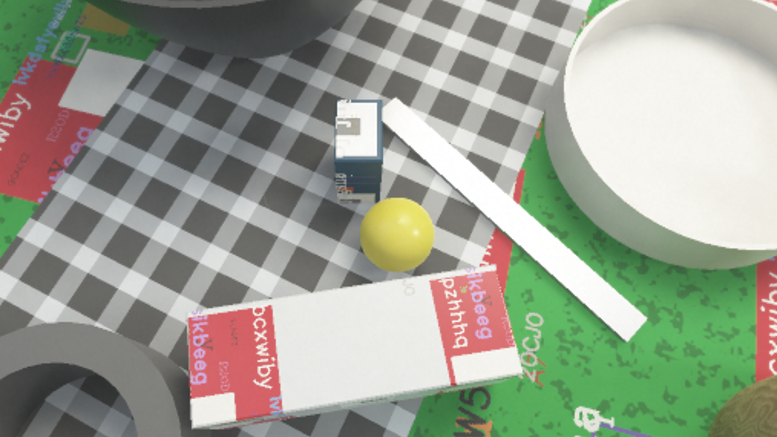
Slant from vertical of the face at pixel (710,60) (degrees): 90°
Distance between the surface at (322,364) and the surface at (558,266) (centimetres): 13.4 centimeters
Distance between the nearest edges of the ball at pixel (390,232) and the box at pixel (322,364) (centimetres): 1.2 centimeters
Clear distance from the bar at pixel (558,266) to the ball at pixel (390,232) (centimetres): 2.9 centimeters
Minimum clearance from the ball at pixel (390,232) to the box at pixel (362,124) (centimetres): 0.7 centimeters
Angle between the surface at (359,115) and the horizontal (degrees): 0°
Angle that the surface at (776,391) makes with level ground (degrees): 86°
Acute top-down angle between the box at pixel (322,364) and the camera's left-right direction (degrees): 10°
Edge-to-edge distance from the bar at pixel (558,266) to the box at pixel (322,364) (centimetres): 3.5 centimeters
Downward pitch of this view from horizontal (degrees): 70°
